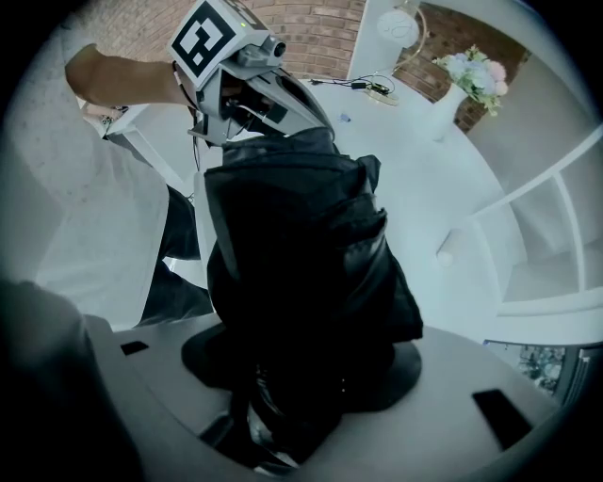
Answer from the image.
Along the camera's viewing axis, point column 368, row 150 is 25 centimeters out.
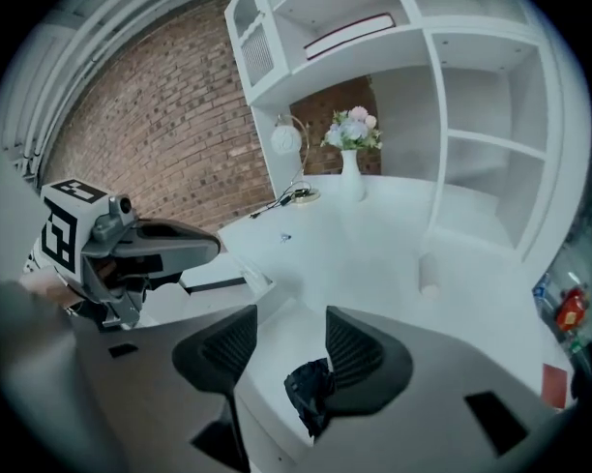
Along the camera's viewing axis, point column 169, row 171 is 80 centimeters out.
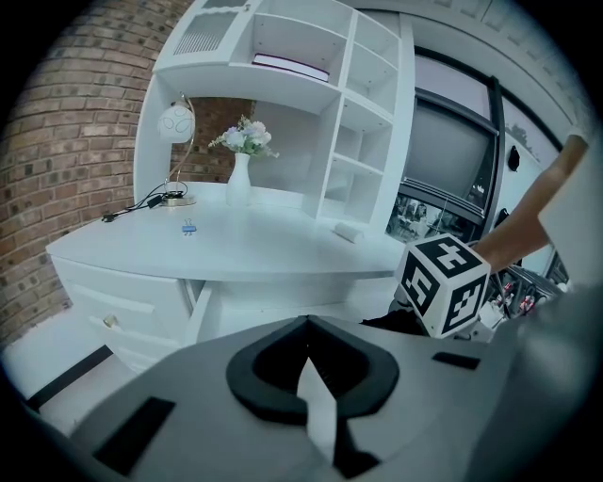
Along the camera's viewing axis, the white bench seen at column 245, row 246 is 22 centimeters out.
